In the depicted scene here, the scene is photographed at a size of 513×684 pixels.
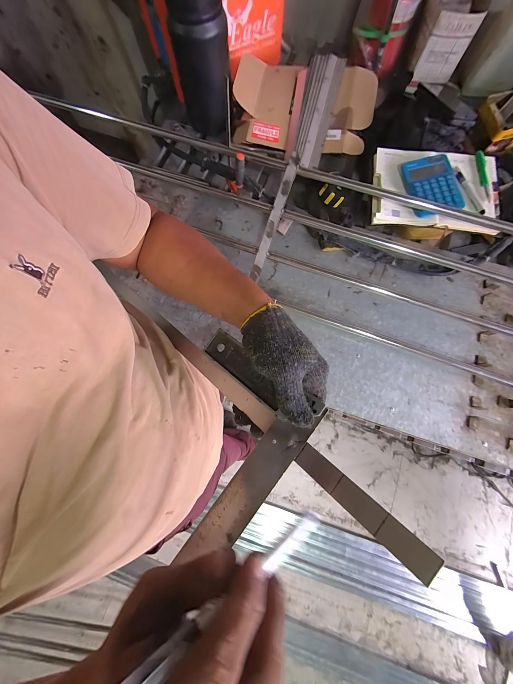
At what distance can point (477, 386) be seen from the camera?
0.538 meters

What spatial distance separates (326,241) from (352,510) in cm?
57.7

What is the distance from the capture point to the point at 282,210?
0.546 meters

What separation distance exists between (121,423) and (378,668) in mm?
1756

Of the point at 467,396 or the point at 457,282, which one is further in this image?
the point at 457,282

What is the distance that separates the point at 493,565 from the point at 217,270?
1.862 metres

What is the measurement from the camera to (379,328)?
57.3 centimetres

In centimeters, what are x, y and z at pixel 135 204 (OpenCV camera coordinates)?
(-14.5, -16.6, 29.0)

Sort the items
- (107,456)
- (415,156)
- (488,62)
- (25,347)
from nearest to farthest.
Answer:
(25,347), (107,456), (415,156), (488,62)

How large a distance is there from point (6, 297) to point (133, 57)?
142.7 centimetres

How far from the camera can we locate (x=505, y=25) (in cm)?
56.0

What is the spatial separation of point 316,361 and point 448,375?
1.513 feet

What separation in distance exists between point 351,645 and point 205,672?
1.669 meters

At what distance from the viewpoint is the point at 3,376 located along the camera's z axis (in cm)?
17.5

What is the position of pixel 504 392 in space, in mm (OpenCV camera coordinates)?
(545, 110, 529)

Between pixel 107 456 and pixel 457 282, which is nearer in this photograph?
pixel 107 456

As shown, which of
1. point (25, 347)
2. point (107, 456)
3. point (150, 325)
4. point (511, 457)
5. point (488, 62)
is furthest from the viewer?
point (488, 62)

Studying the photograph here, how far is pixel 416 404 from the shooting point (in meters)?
0.531

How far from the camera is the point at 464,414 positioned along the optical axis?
0.526 m

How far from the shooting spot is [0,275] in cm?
16.5

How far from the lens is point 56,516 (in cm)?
20.4

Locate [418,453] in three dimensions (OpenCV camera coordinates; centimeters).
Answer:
(87.1, 60.0, 129.9)

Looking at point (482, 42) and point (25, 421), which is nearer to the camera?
point (25, 421)
